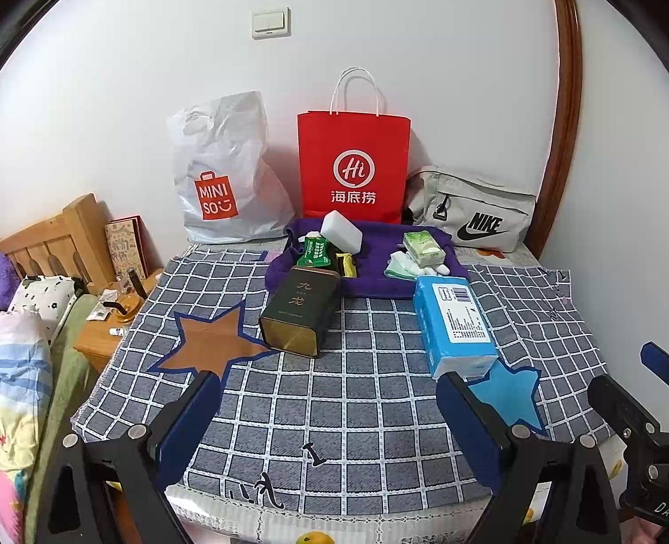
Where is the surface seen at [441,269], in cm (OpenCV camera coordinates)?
(19.5, -0.7, 47.4)

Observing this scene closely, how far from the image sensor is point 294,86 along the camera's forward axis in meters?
0.531

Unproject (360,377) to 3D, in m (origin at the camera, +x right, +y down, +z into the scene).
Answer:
(0.034, 0.136, 0.336)

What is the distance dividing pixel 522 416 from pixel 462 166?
2.012ft

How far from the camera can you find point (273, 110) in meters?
0.565

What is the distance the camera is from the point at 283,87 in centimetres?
53.1

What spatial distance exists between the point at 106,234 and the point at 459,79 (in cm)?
115.5

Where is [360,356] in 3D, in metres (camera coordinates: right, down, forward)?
(0.037, 0.115, 0.361)

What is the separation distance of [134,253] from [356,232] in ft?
2.374

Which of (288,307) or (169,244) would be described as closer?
(288,307)

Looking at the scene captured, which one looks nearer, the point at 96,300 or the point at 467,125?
the point at 467,125

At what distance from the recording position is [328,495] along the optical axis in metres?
0.209

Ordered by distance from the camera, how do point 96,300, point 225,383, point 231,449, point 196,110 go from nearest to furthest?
1. point 231,449
2. point 225,383
3. point 196,110
4. point 96,300

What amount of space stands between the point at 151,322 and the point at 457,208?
0.658 m

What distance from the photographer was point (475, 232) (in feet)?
1.903

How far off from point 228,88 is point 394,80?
392 millimetres

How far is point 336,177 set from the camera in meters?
0.556

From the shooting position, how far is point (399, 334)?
397 mm

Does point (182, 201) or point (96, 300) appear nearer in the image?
point (182, 201)

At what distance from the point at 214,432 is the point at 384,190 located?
1.768 feet

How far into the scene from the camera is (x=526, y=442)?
0.055 metres

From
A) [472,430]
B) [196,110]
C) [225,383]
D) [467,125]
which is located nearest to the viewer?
[472,430]

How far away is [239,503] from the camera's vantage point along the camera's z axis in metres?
0.193
